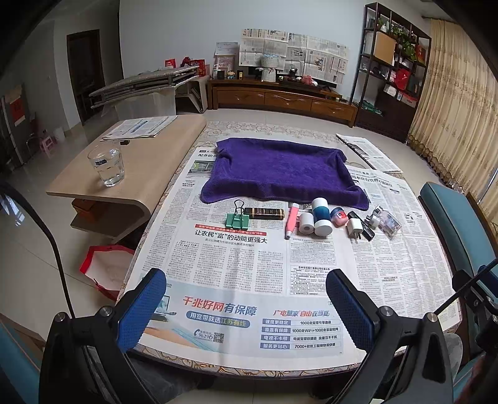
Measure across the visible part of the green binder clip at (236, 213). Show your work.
Physical size ≈ 4.1 cm
Edge pixels: (227, 213), (248, 215)
Size in the image = √((248 − 227)² + (215 − 213)²) = 21 px
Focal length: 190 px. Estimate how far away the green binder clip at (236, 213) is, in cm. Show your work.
Depth = focal length × physical size ÷ size in the image = 190 × 4.1 ÷ 21 = 37.1 cm
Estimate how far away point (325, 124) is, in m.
1.915
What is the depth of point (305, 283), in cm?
29.0
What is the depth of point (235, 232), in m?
0.354
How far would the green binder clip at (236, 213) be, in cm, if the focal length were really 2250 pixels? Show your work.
Depth = focal length × physical size ÷ size in the image = 2250 × 4.1 ÷ 21 = 439.3 cm
